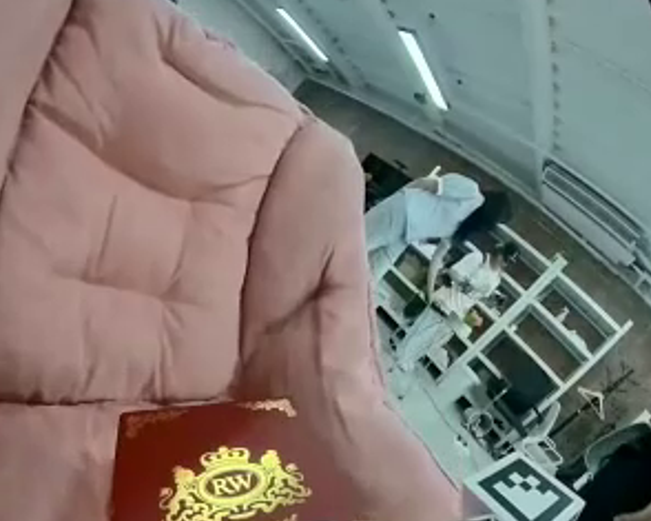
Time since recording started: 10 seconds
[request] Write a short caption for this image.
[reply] A plush armchair holds a crested item while people gather by shelves in the background.
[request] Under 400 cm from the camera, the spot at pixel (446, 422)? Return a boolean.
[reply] True
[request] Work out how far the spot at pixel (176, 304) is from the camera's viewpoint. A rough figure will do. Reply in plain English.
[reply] From the lens, the spot at pixel (176, 304) is about 44 cm away.
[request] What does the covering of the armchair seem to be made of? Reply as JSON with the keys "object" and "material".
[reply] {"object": "armchair covering", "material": "soft fabric"}
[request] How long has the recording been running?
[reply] The recording has been running for 10 seconds.
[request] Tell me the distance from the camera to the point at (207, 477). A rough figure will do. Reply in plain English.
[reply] Looking through the camera, the point at (207, 477) is about 19 cm away.
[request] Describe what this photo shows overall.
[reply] A pink cushioned armchair fills the left side of the tilted view, with a dark red item bearing a gold crest on its seat. Behind it is a large room with white open shelving, strip lights overhead and two people close together near the shelves. A black-and-white square marker is visible near the bottom right.
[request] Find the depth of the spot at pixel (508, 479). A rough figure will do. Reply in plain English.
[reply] Relative to the camera, the spot at pixel (508, 479) sits at a depth of 17 cm.
